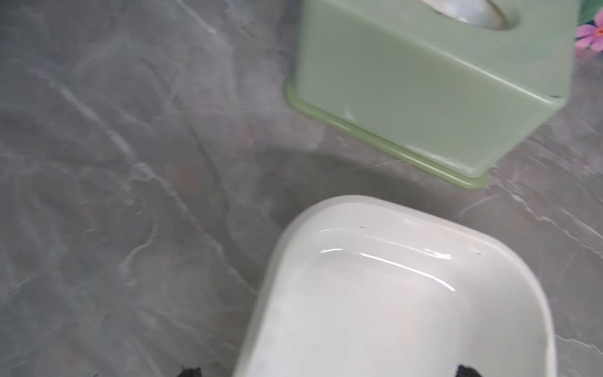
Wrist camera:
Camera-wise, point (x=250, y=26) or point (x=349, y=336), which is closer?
point (x=349, y=336)
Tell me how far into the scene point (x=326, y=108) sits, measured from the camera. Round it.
26 centimeters.
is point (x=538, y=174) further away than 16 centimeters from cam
yes
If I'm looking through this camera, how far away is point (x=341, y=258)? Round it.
I'd say 23 centimeters.
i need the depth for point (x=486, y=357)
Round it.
Point (x=486, y=357) sits about 20 centimeters away.
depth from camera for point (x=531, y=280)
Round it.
17 centimeters from the camera.
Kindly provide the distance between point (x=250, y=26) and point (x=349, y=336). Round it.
Roughly 27 centimeters in a straight line.
